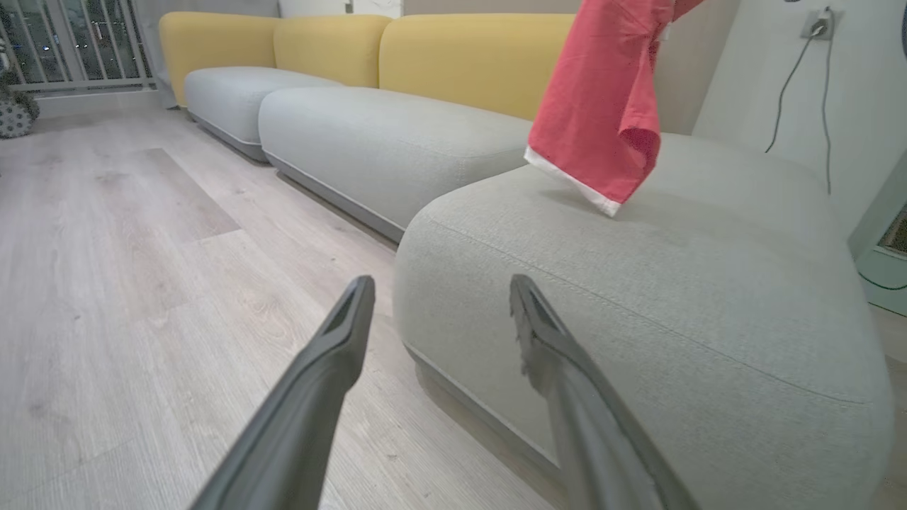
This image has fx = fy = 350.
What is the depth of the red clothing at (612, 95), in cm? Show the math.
Actual size ≈ 13.2 cm
Edge pixels: (552, 78), (656, 108)
Size in the image = √((656 − 552)² + (108 − 78)²) = 108 px
Distance from the camera = focal length × actual size / size in the image = 350 × 13.2 / 108 = 42.8 cm
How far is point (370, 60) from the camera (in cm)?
180.2
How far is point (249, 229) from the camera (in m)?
1.12
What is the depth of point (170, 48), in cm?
216.7
